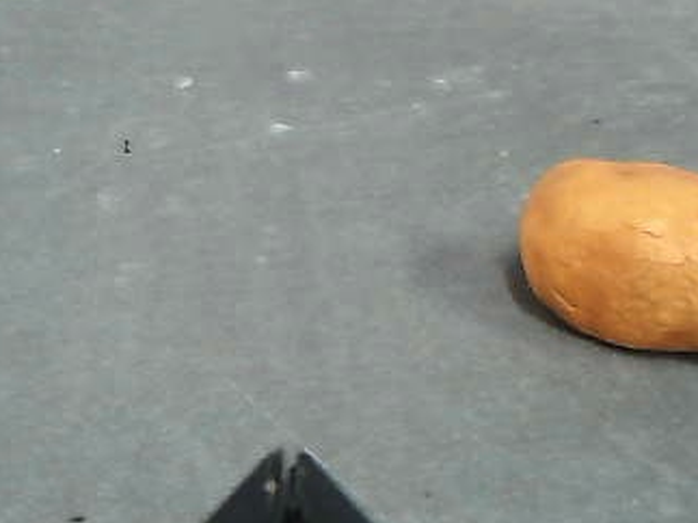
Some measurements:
how far forward must the claw go to be level with the potato
about 17 centimetres
On which side, left or right, of the fingers is the potato?
right
